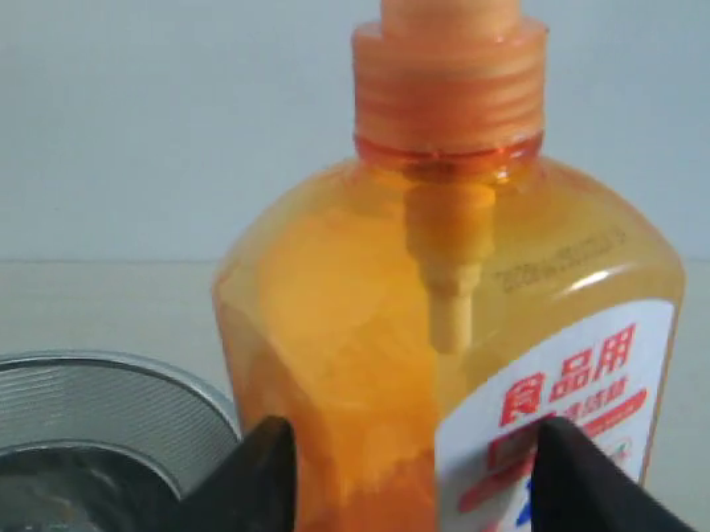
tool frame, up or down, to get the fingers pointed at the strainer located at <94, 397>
down
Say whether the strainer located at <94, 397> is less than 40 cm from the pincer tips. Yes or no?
yes
